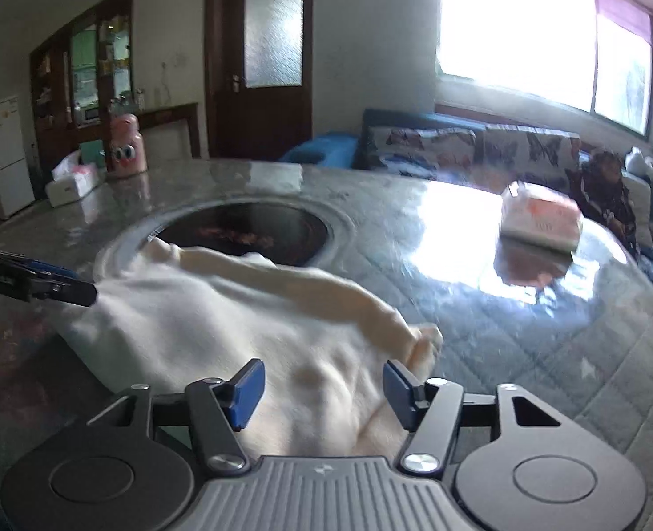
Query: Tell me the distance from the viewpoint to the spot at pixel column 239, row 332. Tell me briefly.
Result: 206 mm from the camera.
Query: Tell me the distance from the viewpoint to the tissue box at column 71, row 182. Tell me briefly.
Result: 528 mm from the camera.
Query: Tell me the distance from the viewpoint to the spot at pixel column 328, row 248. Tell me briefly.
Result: 362 mm from the camera.
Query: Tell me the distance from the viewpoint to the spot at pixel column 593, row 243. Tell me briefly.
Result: 416 mm from the camera.
